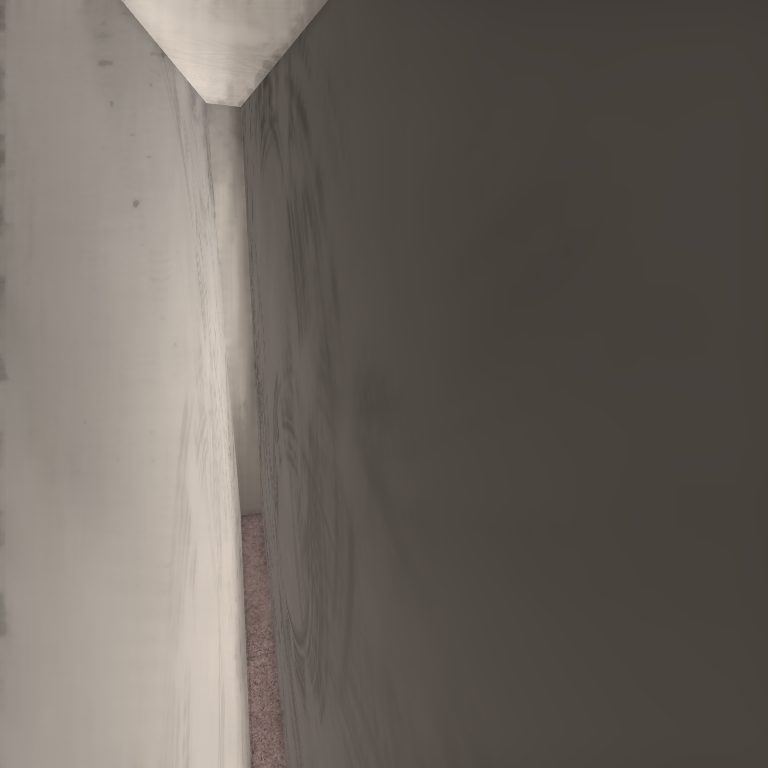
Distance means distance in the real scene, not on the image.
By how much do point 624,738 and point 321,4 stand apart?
44.1 centimetres

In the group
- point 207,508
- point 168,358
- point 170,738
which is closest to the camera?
point 170,738

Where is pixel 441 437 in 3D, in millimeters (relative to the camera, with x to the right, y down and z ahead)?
(23, 22, 183)

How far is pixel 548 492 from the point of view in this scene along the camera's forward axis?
0.393 ft

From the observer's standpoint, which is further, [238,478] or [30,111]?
[238,478]

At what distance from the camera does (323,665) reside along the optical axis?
58.0 centimetres

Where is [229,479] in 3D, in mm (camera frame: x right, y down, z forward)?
(-631, 390, 1835)

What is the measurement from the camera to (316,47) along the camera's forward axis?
1.214 feet

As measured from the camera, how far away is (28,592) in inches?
6.24

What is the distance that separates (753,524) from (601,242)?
0.197 ft

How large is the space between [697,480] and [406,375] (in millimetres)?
146

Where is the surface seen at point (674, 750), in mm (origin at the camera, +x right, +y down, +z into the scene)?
(57, 72, 88)

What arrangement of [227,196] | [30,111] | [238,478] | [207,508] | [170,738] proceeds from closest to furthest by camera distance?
[30,111] → [170,738] → [207,508] → [227,196] → [238,478]

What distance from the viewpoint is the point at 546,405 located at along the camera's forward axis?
0.388ft

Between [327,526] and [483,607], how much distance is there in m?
0.339

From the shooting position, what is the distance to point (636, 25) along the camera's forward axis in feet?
0.281

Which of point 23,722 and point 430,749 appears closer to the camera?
point 23,722

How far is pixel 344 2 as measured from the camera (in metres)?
0.280

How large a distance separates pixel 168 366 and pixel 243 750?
1616 mm

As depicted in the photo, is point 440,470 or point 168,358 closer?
point 440,470

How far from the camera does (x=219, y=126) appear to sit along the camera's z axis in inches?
84.50

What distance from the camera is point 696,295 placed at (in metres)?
0.078

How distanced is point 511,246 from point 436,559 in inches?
5.33
